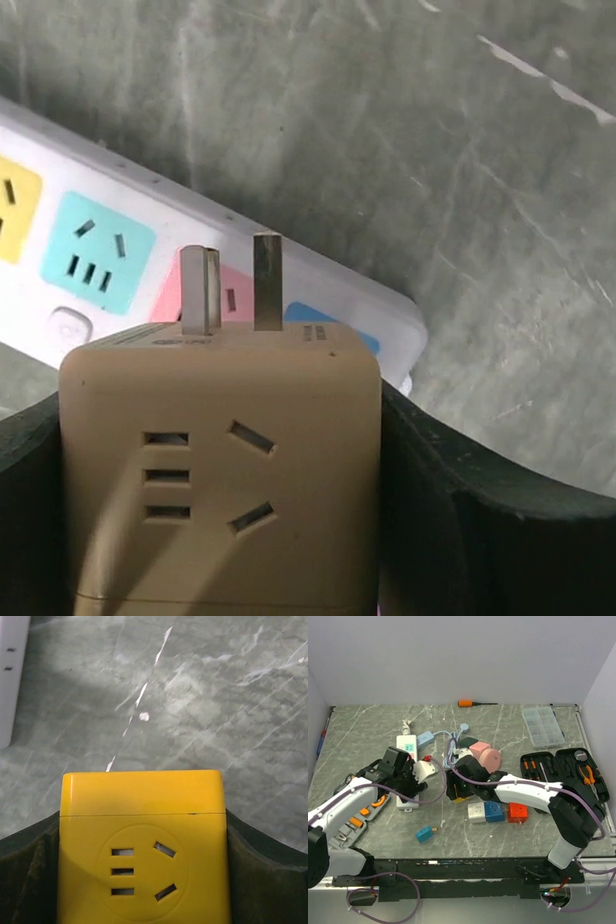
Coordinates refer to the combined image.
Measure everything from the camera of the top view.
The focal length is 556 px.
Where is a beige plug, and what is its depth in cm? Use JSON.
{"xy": [223, 512], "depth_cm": 9.4}
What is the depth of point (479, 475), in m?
0.078
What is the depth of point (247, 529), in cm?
9.5
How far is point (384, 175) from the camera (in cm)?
20.1
